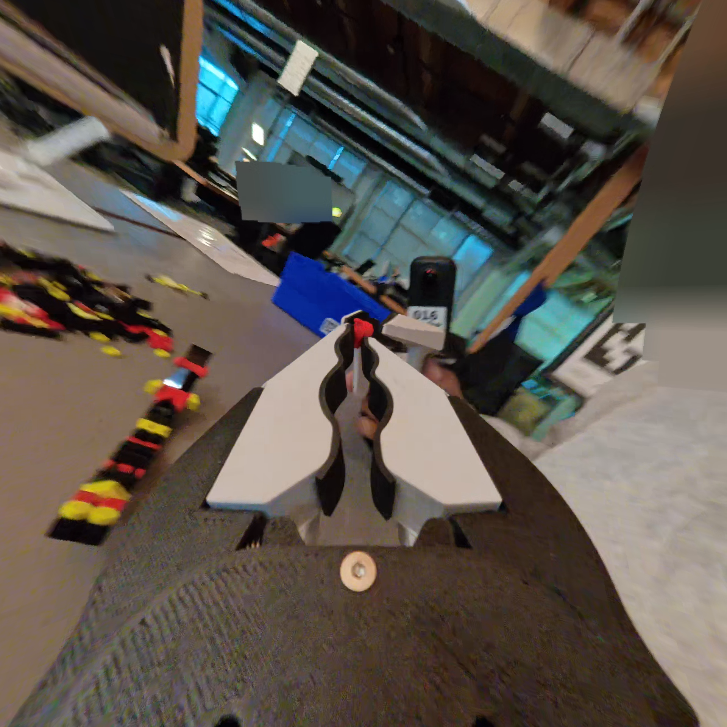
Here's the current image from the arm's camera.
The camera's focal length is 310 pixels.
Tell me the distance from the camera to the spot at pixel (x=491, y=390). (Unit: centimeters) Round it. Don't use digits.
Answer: Two hundred forty-one centimetres
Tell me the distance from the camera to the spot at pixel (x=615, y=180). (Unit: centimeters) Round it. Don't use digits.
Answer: Two hundred forty-five centimetres
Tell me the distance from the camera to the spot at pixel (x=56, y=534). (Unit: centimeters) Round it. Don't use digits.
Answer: Ten centimetres
